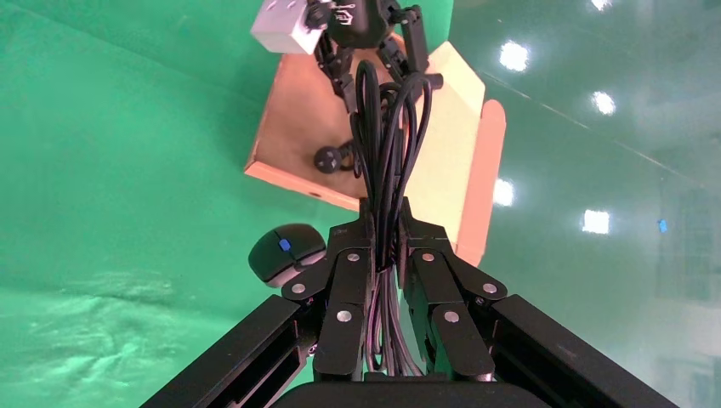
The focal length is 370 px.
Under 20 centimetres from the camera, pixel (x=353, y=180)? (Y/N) N
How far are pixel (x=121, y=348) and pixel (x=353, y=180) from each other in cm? 32.8 centimetres
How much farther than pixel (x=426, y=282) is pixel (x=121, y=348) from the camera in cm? 27.3 centimetres
